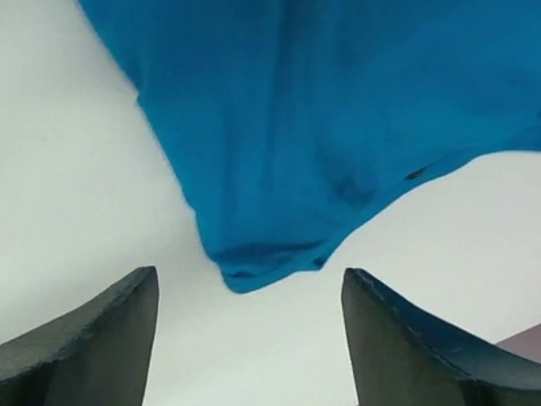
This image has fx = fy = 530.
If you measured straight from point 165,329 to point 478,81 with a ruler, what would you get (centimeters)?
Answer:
20.5 cm or so.
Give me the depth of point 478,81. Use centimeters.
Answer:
The camera is 22.2 cm from point 478,81.
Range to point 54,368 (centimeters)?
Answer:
The depth is 7.7 cm.
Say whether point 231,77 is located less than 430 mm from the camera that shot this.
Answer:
yes
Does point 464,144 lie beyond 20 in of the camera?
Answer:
no
